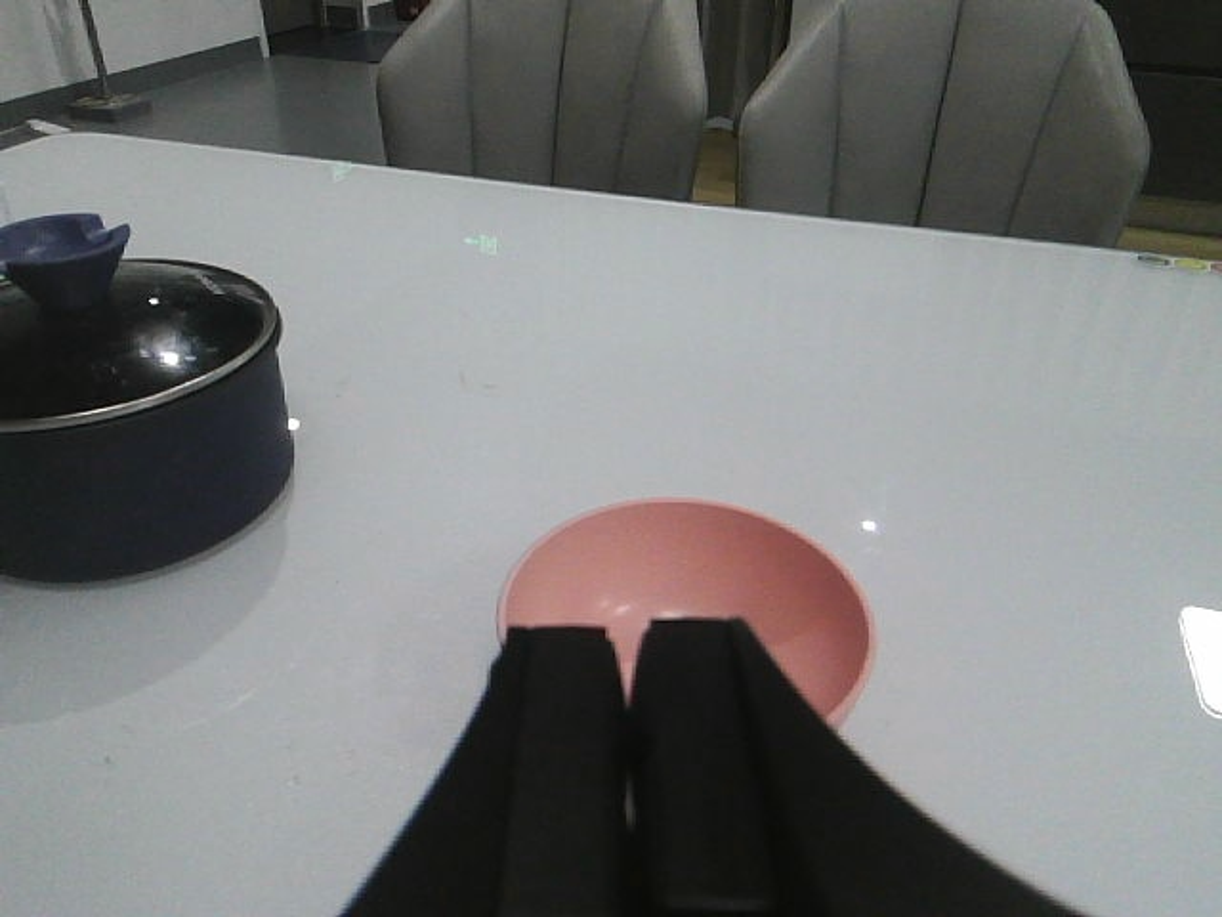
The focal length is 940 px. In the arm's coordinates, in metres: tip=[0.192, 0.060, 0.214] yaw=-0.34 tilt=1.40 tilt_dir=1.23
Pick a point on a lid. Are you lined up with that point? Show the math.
Lid: pixel (172, 325)
Spot straight below the gripper: (629, 694)
Error right in the picture ~ -0.207 m
Error up in the picture ~ 0.322 m
Picture right, in the arm's axes = (cos(yaw), sin(yaw)) = (cos(-0.34), sin(-0.34)) = (0.943, -0.333)
Picture up, in the arm's axes = (-sin(yaw), cos(yaw)) = (0.333, 0.943)
Move = error right * picture right + error up * picture up = -0.207 * (0.943, -0.333) + 0.322 * (0.333, 0.943) = (-0.088, 0.373) m
Goal = tip + move = (0.192, 0.060) + (-0.088, 0.373) = (0.104, 0.433) m
Length of the move = sqrt((-0.088)**2 + 0.373**2) = 0.383 m
Lined up (within 0.02 m)? 0.383 >= 0.02, so no
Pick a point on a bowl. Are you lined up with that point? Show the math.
Bowl: pixel (625, 564)
Spot straight below the gripper: (629, 694)
Error right in the picture ~ 0.000 m
Error up in the picture ~ 0.230 m
Picture right, in the arm's axes = (cos(yaw), sin(yaw)) = (cos(-0.34), sin(-0.34)) = (0.943, -0.333)
Picture up, in the arm's axes = (-sin(yaw), cos(yaw)) = (0.333, 0.943)
Move = error right * picture right + error up * picture up = 0.000 * (0.943, -0.333) + 0.230 * (0.333, 0.943) = (0.077, 0.217) m
Goal = tip + move = (0.192, 0.060) + (0.077, 0.217) = (0.269, 0.277) m
Length of the move = sqrt(0.077**2 + 0.217**2) = 0.230 m
Lined up (within 0.02 m)? 0.230 >= 0.02, so no
